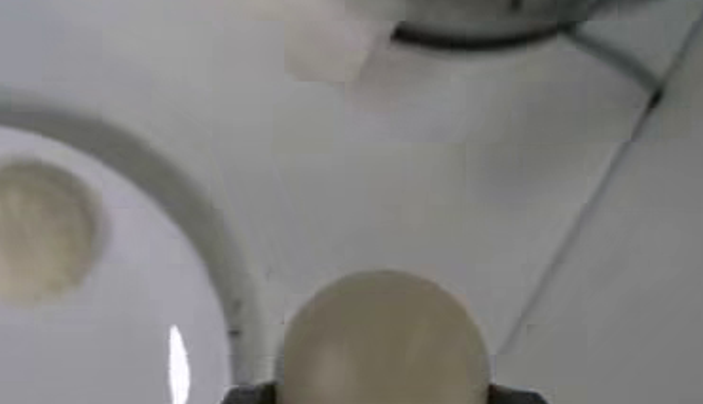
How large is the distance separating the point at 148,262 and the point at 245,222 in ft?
0.249

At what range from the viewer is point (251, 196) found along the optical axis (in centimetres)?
46.8

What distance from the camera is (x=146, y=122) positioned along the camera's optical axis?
444 mm

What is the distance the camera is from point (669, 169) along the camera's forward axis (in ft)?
1.599

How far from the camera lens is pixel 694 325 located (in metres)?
0.460

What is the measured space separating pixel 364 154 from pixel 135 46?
0.598 feet

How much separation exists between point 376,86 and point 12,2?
25.6cm

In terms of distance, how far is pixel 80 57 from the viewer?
429 mm

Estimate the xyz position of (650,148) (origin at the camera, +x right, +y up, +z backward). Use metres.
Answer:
(0.241, 0.042, -0.502)

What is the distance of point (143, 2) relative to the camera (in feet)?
1.437

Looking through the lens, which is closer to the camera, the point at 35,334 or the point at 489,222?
the point at 35,334

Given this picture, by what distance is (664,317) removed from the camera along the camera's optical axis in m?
0.463

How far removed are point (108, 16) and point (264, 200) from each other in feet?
0.539

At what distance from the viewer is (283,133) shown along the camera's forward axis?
0.471 meters

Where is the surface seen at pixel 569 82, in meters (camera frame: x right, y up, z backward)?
(0.185, 0.100, -0.534)

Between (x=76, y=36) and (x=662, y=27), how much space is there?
18.70 inches

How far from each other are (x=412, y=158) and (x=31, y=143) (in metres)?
0.275

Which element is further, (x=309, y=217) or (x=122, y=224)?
(x=309, y=217)

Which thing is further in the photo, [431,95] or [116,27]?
[431,95]

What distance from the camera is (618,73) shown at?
0.544 m

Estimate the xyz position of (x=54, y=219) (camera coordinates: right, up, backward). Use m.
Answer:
(-0.201, -0.012, -0.418)
